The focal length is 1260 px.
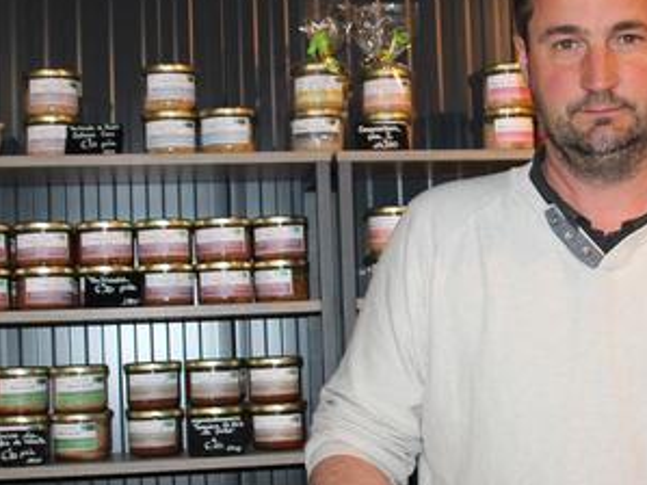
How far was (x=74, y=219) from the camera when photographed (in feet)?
10.2

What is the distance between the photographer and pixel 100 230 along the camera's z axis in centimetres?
283

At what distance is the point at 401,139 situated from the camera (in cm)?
284

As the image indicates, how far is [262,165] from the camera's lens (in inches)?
112

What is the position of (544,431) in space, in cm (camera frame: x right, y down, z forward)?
(26, 22, 147)

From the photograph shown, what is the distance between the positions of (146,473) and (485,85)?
1171 mm

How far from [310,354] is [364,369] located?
60.4 inches

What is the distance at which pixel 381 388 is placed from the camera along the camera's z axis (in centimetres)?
157

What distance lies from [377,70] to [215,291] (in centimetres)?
63

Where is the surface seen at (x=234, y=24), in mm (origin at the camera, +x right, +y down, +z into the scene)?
(-216, -538, 3190)

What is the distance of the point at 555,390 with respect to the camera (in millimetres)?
1476

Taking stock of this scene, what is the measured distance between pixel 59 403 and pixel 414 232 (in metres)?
1.37

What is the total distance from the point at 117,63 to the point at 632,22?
185 cm

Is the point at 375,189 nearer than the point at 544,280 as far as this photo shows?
No

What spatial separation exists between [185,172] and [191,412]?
54 centimetres

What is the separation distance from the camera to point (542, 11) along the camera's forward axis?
5.17 ft

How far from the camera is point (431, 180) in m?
3.09

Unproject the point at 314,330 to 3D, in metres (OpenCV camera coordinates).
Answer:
(-0.02, 0.21, 3.11)

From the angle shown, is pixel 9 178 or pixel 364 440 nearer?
pixel 364 440

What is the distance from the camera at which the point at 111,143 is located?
2852 millimetres

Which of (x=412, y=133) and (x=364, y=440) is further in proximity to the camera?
(x=412, y=133)
